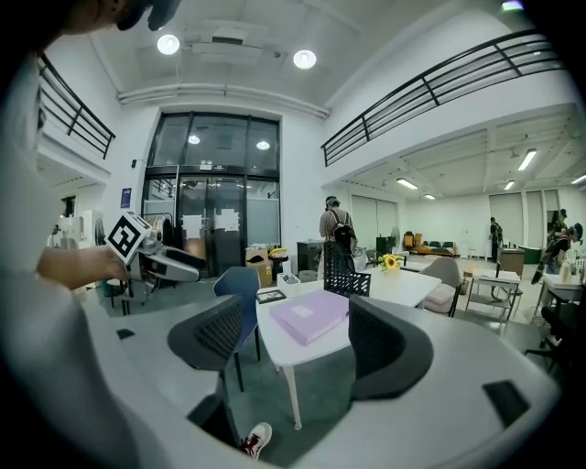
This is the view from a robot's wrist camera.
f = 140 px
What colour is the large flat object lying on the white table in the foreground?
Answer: The large flat object is light purple.
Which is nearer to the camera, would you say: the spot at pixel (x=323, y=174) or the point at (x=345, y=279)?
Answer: the point at (x=345, y=279)
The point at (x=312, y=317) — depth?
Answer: 0.47 m
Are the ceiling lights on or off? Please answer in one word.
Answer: On
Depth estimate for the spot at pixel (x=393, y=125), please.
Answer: 1.86 m
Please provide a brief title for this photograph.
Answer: Fisheye view of a workspace with a balcony
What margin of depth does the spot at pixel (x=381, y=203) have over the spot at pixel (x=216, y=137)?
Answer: 2.14 m
